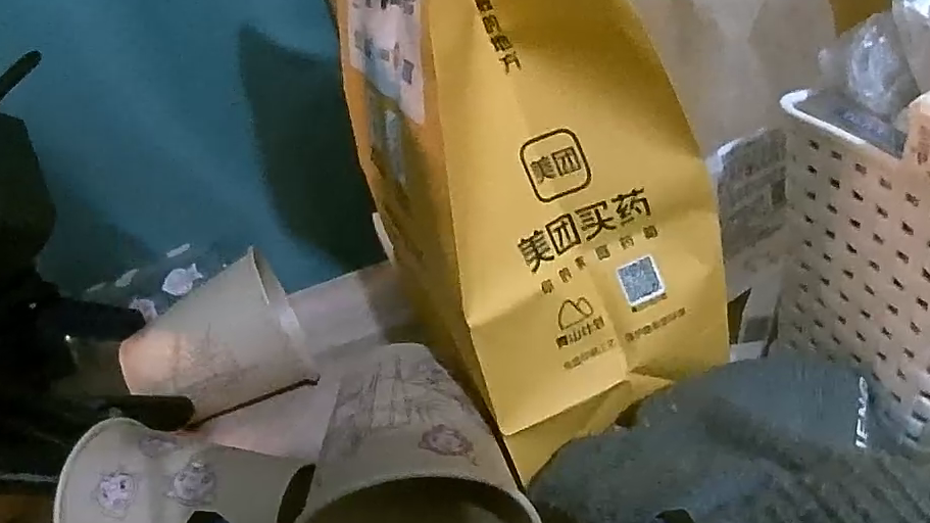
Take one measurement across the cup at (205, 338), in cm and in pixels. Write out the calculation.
Physical span ≈ 6.0 cm
Opposite edges: (178, 298), (249, 402)
Span in the image = sqrt((249 - 178)^2 + (402 - 298)^2) = 126 px
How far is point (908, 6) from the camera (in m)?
0.127
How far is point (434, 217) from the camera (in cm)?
16.4
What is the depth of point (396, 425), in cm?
17.8
